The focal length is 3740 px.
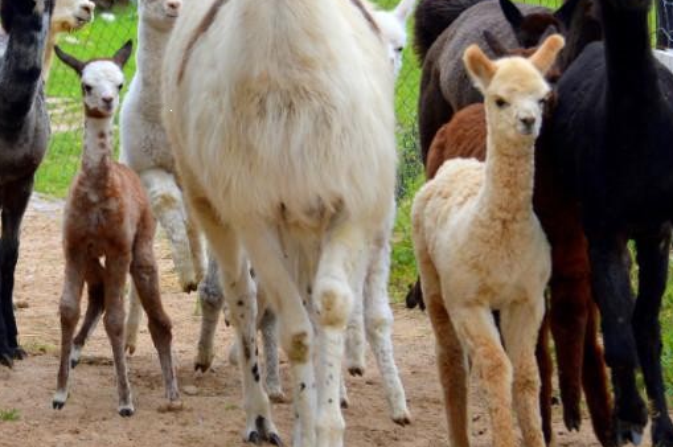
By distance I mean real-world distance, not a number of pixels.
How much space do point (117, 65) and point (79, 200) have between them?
3.24 ft

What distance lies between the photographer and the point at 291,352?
11788 millimetres

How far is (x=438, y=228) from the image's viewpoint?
470 inches

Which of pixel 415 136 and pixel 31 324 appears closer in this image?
pixel 31 324

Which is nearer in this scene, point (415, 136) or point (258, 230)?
point (258, 230)

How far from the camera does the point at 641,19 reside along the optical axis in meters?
11.1

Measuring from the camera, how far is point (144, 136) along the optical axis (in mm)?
15773

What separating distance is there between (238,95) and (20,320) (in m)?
5.99

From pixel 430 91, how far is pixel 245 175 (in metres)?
4.10

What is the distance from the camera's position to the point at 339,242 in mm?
11675

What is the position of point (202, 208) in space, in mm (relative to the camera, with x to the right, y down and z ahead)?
(-456, -52, 12801)

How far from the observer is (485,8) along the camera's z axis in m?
15.5

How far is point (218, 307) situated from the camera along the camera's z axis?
49.2ft

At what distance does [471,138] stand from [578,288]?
4.14 ft

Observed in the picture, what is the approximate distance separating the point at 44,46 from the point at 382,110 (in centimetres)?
314

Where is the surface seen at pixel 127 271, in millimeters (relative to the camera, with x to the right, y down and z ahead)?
(-790, 183, 14155)

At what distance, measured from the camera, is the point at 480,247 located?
11.3m

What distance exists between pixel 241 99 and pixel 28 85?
337cm

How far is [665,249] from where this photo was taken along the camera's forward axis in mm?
11767

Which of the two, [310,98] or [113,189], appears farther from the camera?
[113,189]

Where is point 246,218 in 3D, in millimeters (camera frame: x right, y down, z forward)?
(-284, -14, 11855)

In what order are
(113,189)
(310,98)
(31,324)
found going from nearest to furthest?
1. (310,98)
2. (113,189)
3. (31,324)

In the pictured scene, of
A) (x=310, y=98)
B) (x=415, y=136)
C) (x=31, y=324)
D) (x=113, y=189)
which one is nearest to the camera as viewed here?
(x=310, y=98)
